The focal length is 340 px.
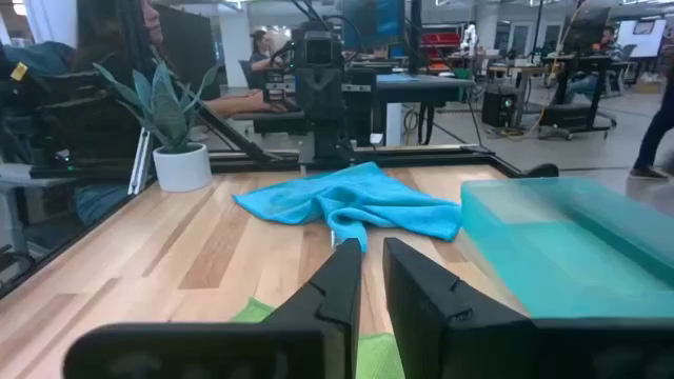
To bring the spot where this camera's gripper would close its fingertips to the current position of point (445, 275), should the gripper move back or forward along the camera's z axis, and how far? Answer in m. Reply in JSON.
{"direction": "back", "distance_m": 0.032}

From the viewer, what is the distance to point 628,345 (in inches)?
1.37

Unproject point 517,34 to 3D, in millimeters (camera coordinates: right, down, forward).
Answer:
(2408, -2106, 4523)

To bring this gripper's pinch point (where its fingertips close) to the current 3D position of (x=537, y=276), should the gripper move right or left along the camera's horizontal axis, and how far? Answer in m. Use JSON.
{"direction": "right", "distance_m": 0.179}

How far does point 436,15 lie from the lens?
4.690 metres

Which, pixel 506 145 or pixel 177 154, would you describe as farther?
pixel 506 145

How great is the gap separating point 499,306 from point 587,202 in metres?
0.522

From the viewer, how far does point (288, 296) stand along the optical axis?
0.360 m

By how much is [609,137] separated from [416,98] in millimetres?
4582

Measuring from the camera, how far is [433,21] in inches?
186.46

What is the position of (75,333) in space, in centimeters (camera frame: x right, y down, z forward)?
(-24.5, 13.2, 31.6)

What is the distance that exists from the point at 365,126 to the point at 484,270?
719mm

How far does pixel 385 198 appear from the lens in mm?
510

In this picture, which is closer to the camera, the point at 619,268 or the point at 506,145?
the point at 619,268

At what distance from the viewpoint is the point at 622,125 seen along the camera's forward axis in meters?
4.805

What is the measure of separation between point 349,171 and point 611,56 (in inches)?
194.57

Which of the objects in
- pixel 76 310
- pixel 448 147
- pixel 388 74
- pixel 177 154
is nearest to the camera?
pixel 76 310

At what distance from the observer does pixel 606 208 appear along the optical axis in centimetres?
44.7

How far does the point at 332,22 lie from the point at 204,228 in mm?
425

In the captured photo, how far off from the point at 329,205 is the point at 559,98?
512.7cm

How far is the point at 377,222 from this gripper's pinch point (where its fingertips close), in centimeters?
38.2

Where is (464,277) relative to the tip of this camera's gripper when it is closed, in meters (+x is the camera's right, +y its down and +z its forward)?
(0.134, 0.079, 0.277)

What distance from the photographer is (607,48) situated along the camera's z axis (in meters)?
4.100

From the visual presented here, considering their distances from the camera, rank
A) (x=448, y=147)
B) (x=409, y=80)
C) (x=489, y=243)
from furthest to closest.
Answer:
1. (x=409, y=80)
2. (x=448, y=147)
3. (x=489, y=243)

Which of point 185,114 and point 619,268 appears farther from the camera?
point 185,114

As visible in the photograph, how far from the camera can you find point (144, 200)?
61.1cm

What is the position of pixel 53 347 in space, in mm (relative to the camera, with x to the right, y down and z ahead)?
(-252, 139, 300)
